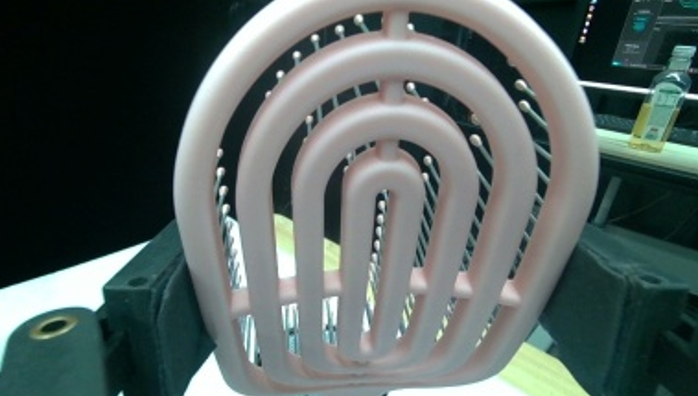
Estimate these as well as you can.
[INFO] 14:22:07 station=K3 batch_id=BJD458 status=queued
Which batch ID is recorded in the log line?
BJD458
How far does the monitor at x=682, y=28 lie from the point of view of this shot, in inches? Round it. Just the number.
48
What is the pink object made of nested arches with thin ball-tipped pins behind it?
It is a vented hairbrush.
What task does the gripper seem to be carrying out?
It seems to be holding up a pink vented hairbrush above a table.
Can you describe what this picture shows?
A pink vented hairbrush is held between dark gripper fingers, with a white surface below and a small bottle of yellowish liquid and part of a screen in the background at right.
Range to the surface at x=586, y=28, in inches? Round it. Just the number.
53
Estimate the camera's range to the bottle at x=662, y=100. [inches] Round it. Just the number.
39
